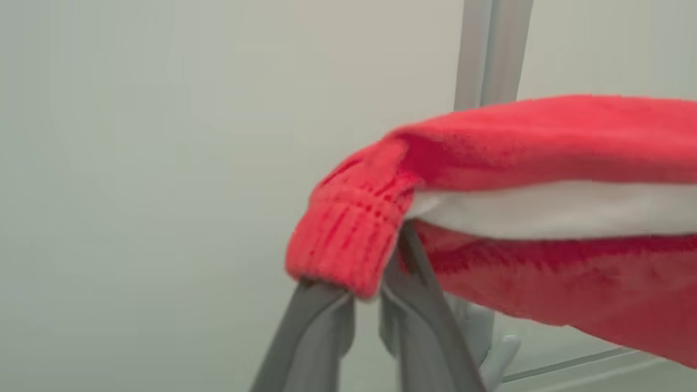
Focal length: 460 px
From the viewpoint of this photo, the pale wall seen at 37,106 is 33.1 cm away.
The surface at 275,104 is at a depth of 38.0 cm.
Looking at the surface at 61,380 and the surface at 182,130, what sits nearer the lens is the surface at 182,130.
For the surface at 291,7 versus the surface at 525,85, the deeper object is the surface at 525,85.
Seen from the camera, the surface at 408,29 lies at a depth of 38.0 cm.
